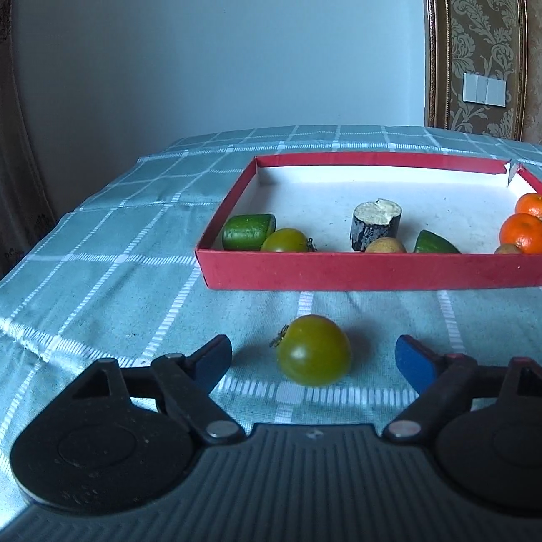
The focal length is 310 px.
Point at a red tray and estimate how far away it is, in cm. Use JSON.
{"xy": [398, 271], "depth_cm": 18.6}
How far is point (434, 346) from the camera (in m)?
0.161
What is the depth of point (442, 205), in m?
0.291
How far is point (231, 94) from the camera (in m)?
0.729
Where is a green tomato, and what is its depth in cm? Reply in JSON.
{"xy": [314, 350], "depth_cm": 13.2}
